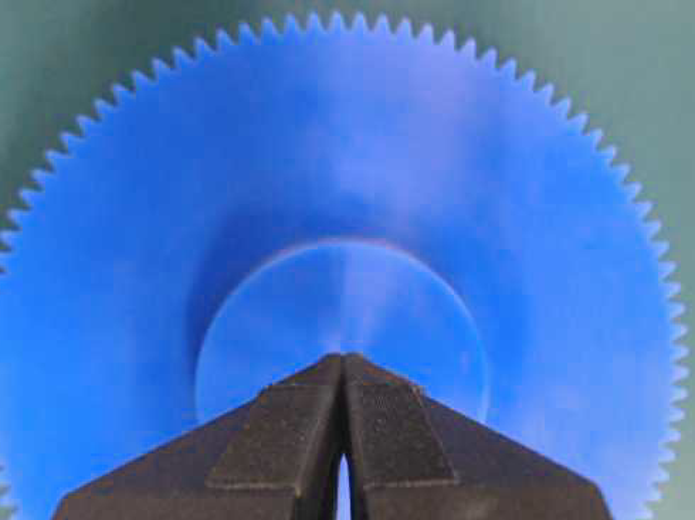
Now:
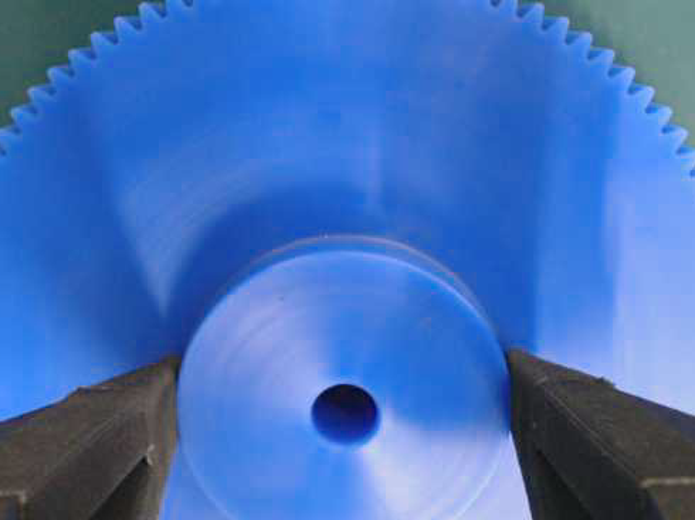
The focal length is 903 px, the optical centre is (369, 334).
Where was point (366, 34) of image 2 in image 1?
[375, 74]
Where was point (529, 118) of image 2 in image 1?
[503, 148]
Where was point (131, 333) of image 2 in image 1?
[158, 315]
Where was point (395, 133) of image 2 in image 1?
[394, 154]
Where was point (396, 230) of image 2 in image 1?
[392, 235]
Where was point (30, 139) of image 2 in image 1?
[91, 141]
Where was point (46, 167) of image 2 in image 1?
[101, 165]
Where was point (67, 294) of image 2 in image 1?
[105, 276]
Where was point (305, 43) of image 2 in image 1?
[326, 77]
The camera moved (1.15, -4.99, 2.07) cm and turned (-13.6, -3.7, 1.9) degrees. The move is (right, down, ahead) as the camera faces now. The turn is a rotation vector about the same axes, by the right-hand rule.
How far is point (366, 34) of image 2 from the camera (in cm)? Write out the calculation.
Match in image 1: (375, 74)
Lens distortion: small
With the camera's turn undone = (375, 74) rotated by (13.6, 3.7, -1.9) degrees = (424, -182)
Parallax in y = -182 - 34 = -216 px
Pixels from centre = -182 - 334 = -516 px
Depth = (focal length * move down - pixels from centre * move ahead) / parallax = (903 * (-4.99) - (-516) * 2.07) / (-216) = (-4505.97 - (-1068.12)) / (-216) = -3437.85 / (-216) = 15.9 cm
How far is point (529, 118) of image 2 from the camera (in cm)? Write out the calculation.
Match in image 1: (503, 148)
Lens distortion: small
With the camera's turn undone = (503, 148) rotated by (13.6, 3.7, -1.9) degrees = (567, -102)
Parallax in y = -102 - 118 = -220 px
Pixels from centre = -102 - 334 = -436 px
Depth = (focal length * move down - pixels from centre * move ahead) / parallax = (903 * (-4.99) - (-436) * 2.07) / (-220) = (-4505.97 - (-902.52)) / (-220) = -3603.45 / (-220) = 16.4 cm
